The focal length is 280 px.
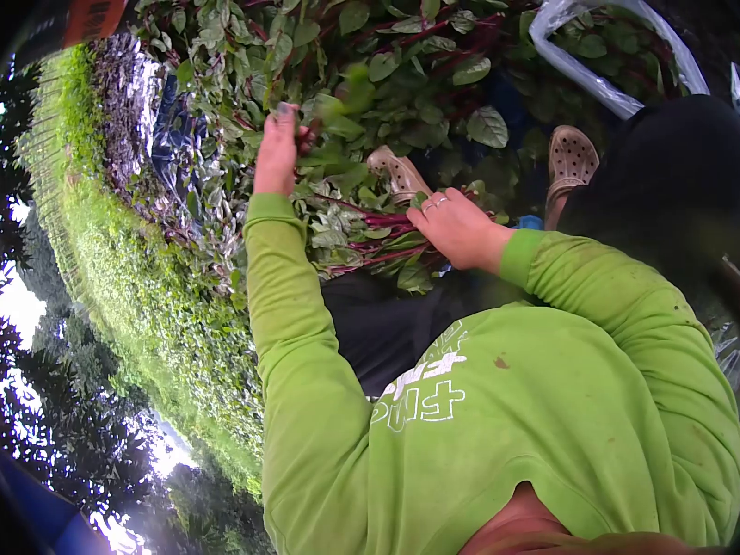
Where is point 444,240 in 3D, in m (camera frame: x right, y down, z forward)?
(0.105, -0.053, 0.390)

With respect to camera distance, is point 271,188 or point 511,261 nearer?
point 511,261

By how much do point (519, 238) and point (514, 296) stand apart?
88 mm

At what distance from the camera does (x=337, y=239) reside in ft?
1.821

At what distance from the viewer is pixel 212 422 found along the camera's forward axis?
4.981m

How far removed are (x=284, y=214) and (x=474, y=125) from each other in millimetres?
393

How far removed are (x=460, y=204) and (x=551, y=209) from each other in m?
0.231

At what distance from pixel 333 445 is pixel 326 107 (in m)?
0.375

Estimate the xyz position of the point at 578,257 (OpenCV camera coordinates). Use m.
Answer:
(0.210, -0.020, 0.231)

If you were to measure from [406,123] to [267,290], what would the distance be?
1.399 ft

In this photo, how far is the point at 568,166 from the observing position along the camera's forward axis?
0.403m

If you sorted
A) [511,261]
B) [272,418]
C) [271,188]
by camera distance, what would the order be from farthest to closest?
[271,188], [511,261], [272,418]

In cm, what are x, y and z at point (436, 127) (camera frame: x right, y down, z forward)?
(13.0, -30.4, 50.5)

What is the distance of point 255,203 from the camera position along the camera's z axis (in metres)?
0.337

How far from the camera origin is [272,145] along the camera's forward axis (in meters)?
0.333

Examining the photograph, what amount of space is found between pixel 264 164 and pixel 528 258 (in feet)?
1.122

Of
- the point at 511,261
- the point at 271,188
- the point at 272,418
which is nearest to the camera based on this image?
the point at 272,418

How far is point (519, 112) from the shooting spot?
0.419 m

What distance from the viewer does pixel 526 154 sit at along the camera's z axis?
1.524 feet

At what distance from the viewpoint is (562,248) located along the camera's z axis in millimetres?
246

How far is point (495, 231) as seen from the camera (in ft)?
1.082

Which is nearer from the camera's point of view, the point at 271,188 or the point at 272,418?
the point at 272,418
